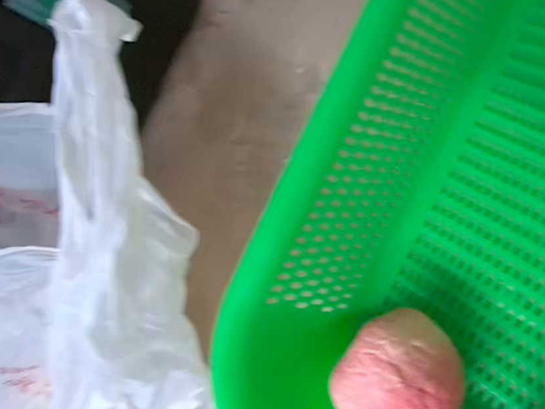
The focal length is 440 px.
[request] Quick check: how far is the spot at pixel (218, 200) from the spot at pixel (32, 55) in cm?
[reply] approximately 16.4 centimetres
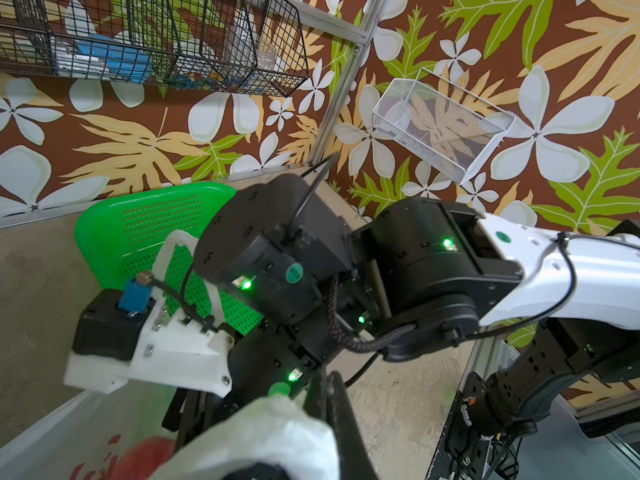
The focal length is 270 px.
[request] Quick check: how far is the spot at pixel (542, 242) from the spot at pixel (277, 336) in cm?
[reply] approximately 19.4 centimetres
